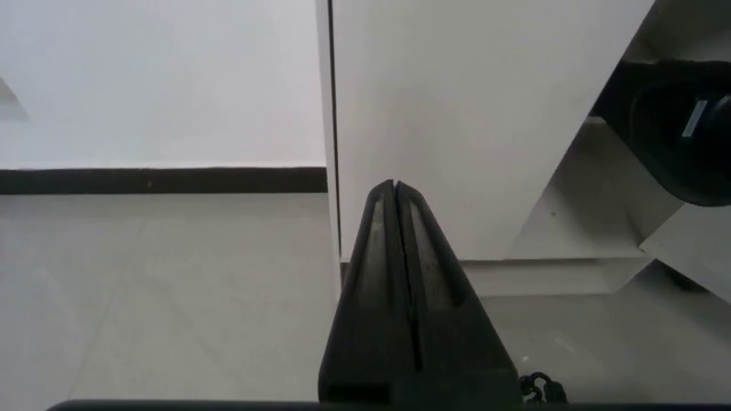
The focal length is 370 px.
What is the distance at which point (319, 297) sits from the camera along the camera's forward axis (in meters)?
0.603

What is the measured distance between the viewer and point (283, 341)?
55.9cm

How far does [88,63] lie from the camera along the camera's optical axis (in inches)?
20.55

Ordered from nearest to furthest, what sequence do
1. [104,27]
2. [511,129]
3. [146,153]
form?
[511,129] < [104,27] < [146,153]

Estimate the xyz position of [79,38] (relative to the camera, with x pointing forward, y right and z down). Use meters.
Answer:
(0.496, -0.383, -0.232)

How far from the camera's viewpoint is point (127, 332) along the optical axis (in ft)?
1.829

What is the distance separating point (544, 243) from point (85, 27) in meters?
0.696

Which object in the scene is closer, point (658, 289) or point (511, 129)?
point (511, 129)

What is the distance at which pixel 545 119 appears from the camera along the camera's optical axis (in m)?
0.325

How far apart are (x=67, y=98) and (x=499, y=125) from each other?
2.035 ft

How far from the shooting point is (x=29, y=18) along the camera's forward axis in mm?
478

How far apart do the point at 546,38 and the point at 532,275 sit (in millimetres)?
458

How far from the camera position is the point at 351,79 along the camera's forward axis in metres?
0.289

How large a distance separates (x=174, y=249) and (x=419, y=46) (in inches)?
21.78

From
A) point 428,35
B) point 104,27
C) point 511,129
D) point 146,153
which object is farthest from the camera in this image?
point 146,153

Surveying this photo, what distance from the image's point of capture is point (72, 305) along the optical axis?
579 mm

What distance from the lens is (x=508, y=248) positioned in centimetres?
48.2

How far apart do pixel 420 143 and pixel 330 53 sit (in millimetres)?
116

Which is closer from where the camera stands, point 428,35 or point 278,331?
point 428,35

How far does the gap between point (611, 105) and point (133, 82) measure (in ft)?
2.021

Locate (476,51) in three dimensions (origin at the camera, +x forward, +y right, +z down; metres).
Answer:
(0.277, 0.085, -0.118)

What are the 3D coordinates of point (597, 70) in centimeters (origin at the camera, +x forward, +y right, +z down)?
(29.1, 18.5, -11.1)
